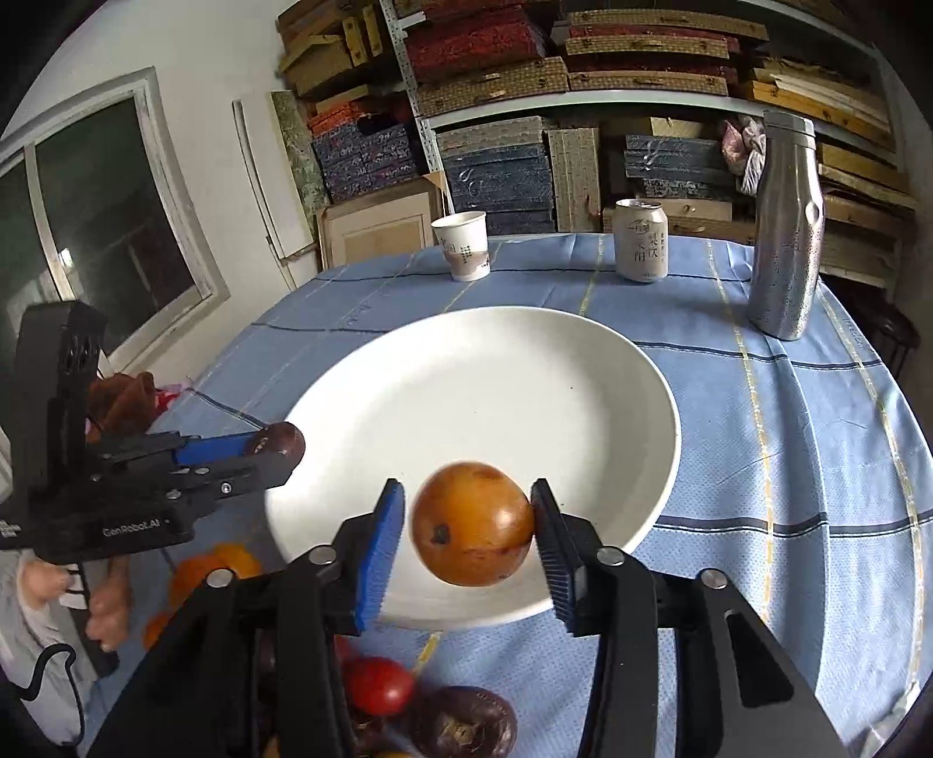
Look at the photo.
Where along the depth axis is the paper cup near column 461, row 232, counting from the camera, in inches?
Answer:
~16.2 inches.
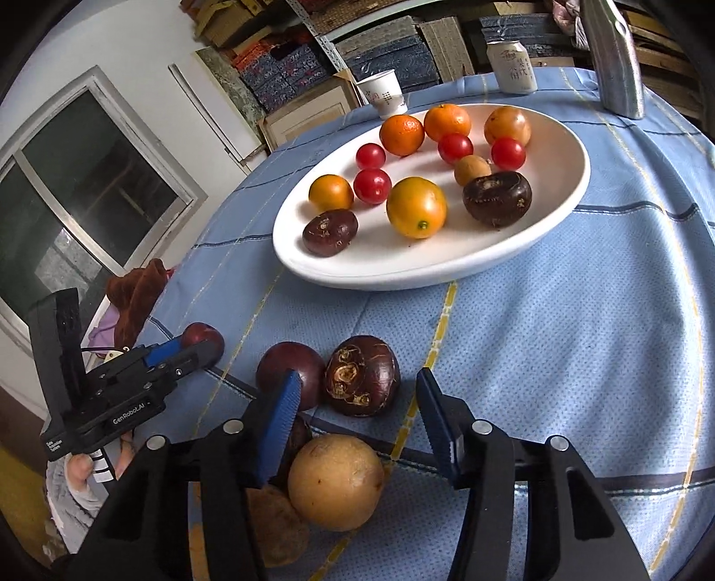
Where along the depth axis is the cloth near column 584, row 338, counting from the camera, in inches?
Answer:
~3.7 inches.
